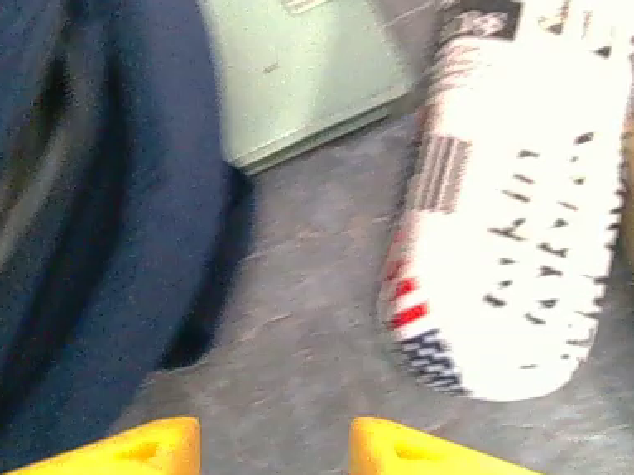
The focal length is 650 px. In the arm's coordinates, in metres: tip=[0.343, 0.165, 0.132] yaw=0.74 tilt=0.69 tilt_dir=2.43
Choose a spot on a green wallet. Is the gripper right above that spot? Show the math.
Green wallet: at (287, 14)
Going straight down, the gripper lands at: (314, 397)
Gap right in the picture ≈ -0.006 m
Gap up in the picture ≈ 0.127 m
Picture right, in the arm's axes = (cos(yaw), sin(yaw)) = (cos(0.74), sin(0.74)) = (0.738, 0.674)
Picture up, in the arm's axes = (-sin(yaw), cos(yaw)) = (-0.674, 0.738)
Move = gap right × picture right + gap up × picture up = -0.006 × (0.738, 0.674) + 0.127 × (-0.674, 0.738) = (-0.090, 0.090) m
Goal = tip + move = (0.343, 0.165) + (-0.090, 0.090) = (0.253, 0.255) m
Length of the move = √((-0.090)² + 0.090²) = 0.127 m
Lined up (within 0.02 m)? 0.127 ≥ 0.02, so no
